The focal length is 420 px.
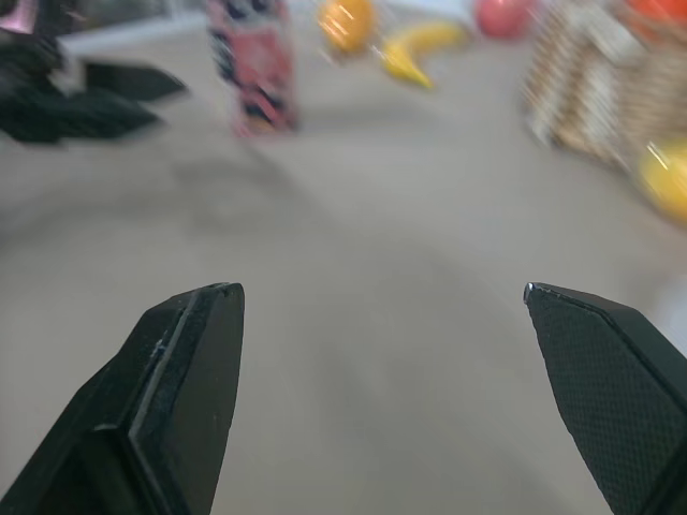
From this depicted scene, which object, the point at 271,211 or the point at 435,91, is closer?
the point at 271,211

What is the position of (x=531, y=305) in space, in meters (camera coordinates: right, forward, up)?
(0.044, 0.099, -0.011)

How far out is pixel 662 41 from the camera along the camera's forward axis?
0.904 feet

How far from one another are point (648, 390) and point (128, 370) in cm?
7.7

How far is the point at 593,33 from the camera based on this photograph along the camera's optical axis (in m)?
0.296

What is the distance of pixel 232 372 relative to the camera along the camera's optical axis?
0.089m

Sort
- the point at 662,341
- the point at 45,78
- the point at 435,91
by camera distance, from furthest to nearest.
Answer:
1. the point at 435,91
2. the point at 45,78
3. the point at 662,341

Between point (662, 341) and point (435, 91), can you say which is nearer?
point (662, 341)

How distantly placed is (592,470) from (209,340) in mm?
73

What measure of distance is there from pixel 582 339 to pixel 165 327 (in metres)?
0.075

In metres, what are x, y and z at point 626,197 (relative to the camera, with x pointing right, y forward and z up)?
(0.195, 0.290, 0.043)

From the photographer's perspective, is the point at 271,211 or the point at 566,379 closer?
the point at 566,379

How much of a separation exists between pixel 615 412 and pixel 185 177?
0.339 meters

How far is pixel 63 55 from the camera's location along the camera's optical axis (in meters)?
0.291

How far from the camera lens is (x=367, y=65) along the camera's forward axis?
50.9 cm

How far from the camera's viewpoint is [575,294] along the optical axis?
0.086 meters

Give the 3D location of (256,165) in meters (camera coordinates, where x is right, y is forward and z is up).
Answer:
(-0.076, 0.350, 0.078)

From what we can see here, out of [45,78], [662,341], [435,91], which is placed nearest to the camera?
[662,341]

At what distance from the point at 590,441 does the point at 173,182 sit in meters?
0.335

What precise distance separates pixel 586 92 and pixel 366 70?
26.2cm

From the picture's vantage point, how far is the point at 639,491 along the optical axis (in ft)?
0.208

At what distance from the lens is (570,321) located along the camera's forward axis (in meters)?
0.083

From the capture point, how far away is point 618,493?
0.068m
